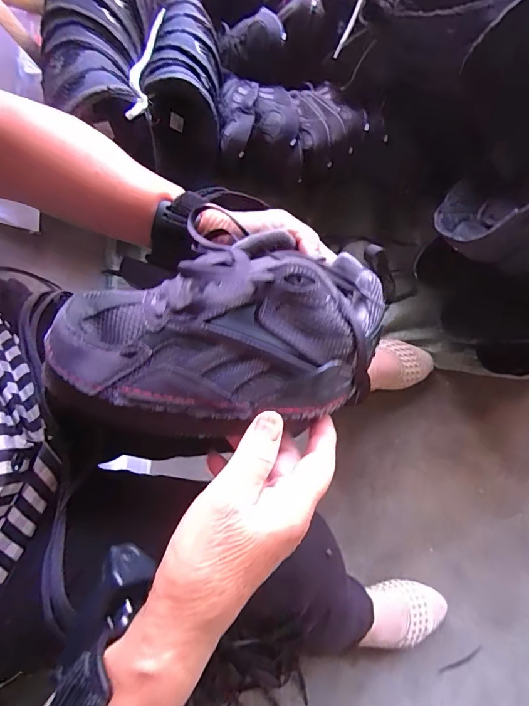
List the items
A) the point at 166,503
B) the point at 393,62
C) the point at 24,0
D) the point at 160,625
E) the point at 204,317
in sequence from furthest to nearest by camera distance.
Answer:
the point at 24,0, the point at 393,62, the point at 166,503, the point at 204,317, the point at 160,625

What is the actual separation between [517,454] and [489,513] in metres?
0.120

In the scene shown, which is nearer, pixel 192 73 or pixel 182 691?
pixel 182 691

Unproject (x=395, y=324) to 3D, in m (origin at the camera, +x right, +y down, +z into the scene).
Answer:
(0.257, -0.056, 0.768)

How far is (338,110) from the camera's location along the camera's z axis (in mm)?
686

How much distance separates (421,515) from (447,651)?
20.6cm

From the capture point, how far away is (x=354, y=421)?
2.367 ft

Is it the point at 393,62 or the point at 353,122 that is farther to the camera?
the point at 353,122

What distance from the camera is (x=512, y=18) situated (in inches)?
16.19

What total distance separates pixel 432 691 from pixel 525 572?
24.0 centimetres

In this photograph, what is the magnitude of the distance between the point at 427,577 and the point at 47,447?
0.615 meters

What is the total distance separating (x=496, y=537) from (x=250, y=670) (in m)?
0.459

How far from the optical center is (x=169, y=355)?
0.812 feet

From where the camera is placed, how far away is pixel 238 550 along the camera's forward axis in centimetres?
18.6

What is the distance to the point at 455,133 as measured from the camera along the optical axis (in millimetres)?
584

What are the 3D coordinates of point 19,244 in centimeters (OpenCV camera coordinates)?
(-50.5, -22.4, 81.0)

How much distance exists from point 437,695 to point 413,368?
0.514 m

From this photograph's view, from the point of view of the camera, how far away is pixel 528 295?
0.601 meters

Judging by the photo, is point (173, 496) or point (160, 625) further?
point (173, 496)

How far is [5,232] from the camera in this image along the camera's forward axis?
31.54 inches

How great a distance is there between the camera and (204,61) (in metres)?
0.704

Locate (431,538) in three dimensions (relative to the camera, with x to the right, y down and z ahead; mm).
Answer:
(280, 312, 658)

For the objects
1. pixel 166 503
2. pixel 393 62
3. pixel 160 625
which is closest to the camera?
pixel 160 625
